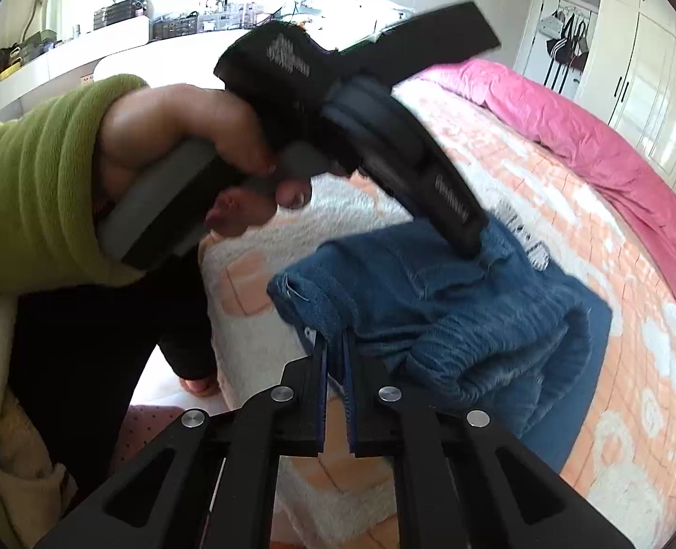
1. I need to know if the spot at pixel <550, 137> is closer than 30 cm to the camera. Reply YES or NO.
NO.
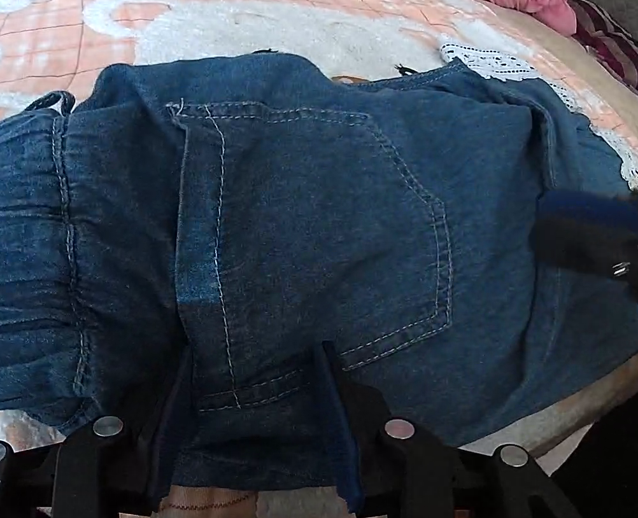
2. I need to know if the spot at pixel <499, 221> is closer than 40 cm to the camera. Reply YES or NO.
YES.
